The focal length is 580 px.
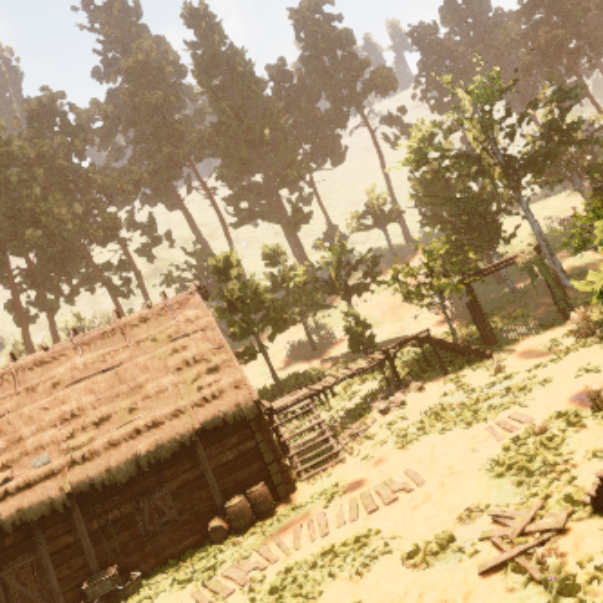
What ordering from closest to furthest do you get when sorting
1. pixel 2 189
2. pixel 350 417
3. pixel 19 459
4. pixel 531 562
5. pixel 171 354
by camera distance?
pixel 531 562 < pixel 19 459 < pixel 171 354 < pixel 350 417 < pixel 2 189

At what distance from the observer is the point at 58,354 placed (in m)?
22.5

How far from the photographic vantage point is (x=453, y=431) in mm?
18757

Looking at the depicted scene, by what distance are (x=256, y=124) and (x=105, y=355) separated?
37616 millimetres

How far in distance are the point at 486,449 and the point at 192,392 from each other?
31.9 feet

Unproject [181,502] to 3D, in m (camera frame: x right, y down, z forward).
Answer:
(-3.81, 6.17, 19.95)

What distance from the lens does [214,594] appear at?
1596 centimetres

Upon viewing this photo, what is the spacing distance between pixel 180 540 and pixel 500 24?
67.3 metres

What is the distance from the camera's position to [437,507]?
15.0 metres

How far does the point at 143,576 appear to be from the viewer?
1954 centimetres

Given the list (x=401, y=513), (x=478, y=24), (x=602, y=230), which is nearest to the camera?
(x=602, y=230)

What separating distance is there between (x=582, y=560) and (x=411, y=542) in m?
4.36

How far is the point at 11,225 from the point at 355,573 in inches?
1556

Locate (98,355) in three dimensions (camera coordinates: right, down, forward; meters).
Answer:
(-7.52, 1.81, 22.22)

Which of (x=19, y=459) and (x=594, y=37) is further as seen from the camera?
(x=594, y=37)

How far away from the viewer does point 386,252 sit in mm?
64795

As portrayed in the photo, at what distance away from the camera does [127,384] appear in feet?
69.3

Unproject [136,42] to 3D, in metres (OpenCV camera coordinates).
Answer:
(-18.44, -28.98, 60.70)

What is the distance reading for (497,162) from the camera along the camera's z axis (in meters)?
33.0

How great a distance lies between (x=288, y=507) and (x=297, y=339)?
30.2 meters

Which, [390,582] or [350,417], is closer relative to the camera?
[390,582]

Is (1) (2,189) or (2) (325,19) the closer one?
(1) (2,189)

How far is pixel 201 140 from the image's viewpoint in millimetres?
57123
